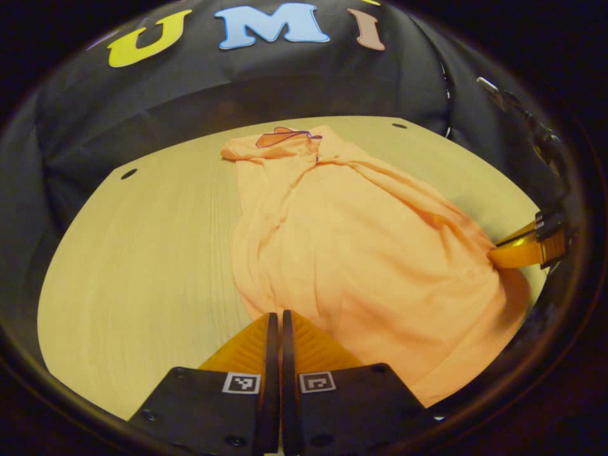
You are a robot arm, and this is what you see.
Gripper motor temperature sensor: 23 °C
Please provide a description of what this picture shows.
A wide-angle view shows an orange garment lying on a pale table, with gripper fingers in the foreground, another gripper at the right, and colourful letters on a dark cloth backdrop.
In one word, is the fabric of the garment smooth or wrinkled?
Wrinkled
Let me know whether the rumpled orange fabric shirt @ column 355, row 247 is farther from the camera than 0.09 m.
yes
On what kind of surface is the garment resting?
A pale wooden-looking tabletop
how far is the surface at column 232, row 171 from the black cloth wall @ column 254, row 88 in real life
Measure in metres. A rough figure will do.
About 0.45 m.
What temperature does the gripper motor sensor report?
23 °C
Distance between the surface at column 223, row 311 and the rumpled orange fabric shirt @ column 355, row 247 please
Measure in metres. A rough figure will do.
Around 0.14 m, point to point.
